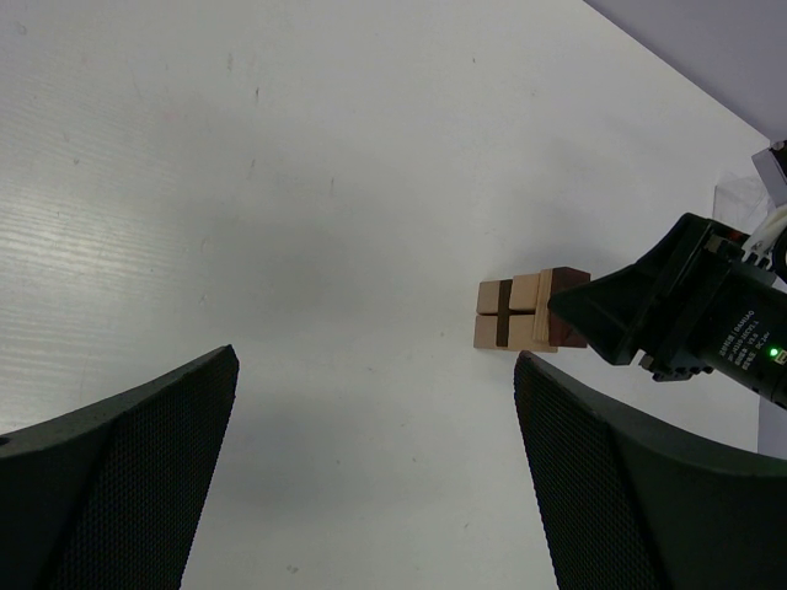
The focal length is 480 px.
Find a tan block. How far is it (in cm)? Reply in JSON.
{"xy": [525, 283], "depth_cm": 40.6}
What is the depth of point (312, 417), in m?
0.372
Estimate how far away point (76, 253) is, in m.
0.300
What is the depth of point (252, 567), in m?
0.344
